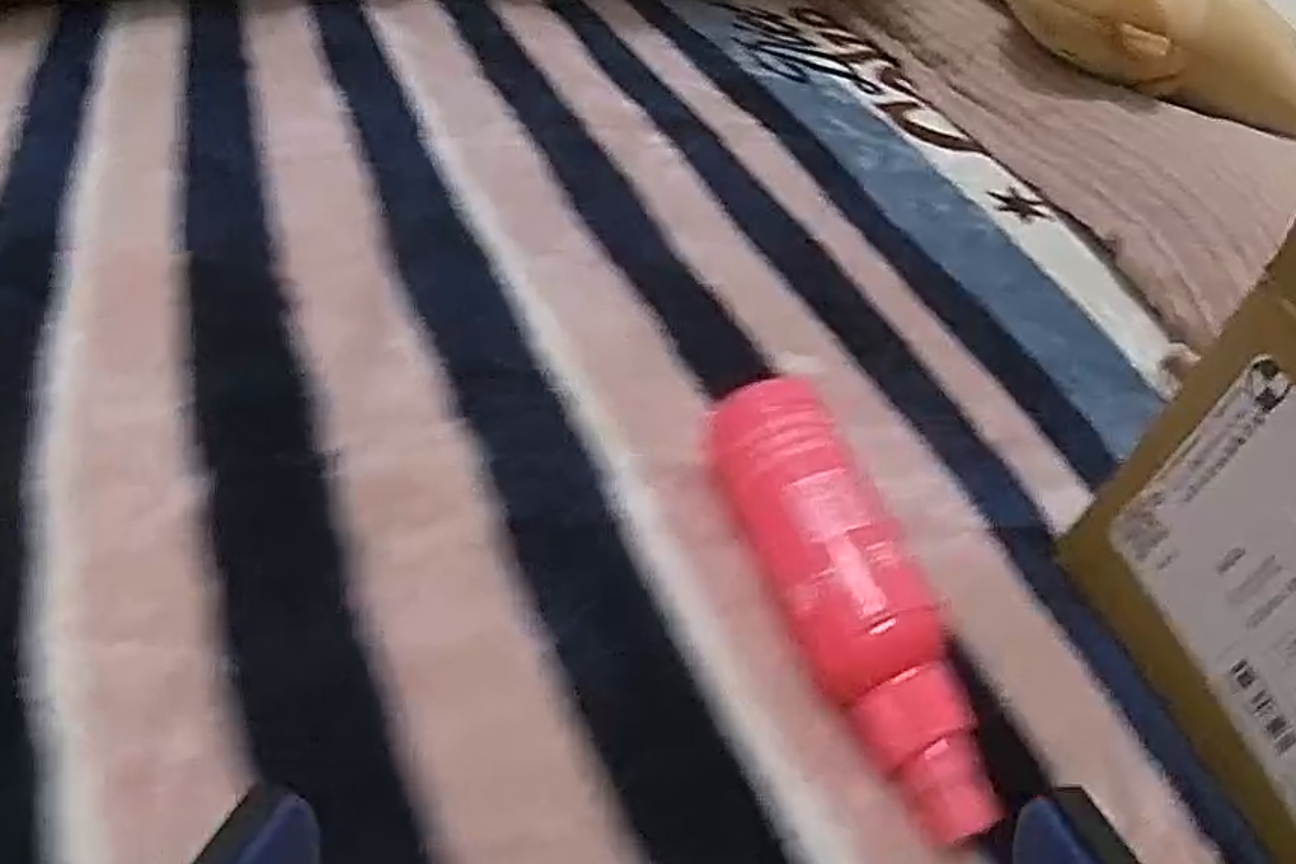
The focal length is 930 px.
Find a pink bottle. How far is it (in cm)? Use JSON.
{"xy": [860, 607], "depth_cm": 19.6}
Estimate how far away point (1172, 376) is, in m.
0.37
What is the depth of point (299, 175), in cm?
28.7
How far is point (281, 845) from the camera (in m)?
0.10
